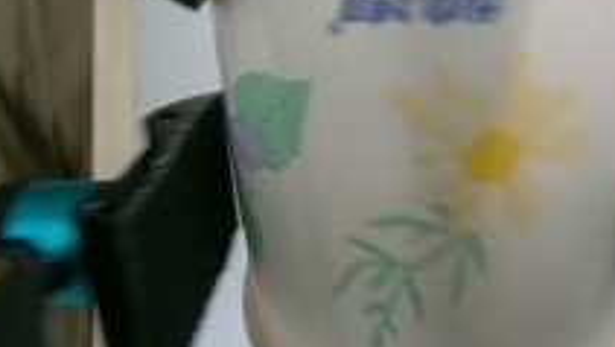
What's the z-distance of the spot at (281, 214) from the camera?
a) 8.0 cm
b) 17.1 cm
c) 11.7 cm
a)
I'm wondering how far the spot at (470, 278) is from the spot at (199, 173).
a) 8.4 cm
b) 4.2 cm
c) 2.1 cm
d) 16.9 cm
b)
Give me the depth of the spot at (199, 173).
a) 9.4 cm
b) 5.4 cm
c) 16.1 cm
a)
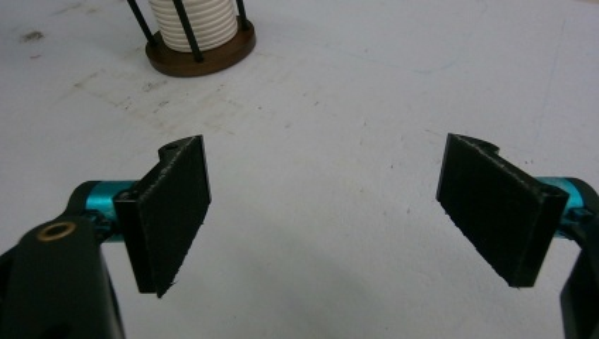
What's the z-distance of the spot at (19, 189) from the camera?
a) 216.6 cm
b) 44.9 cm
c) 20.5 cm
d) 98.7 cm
c)
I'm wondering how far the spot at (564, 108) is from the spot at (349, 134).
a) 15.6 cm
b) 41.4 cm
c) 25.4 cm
a)
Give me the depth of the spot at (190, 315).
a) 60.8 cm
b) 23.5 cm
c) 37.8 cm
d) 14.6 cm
d)
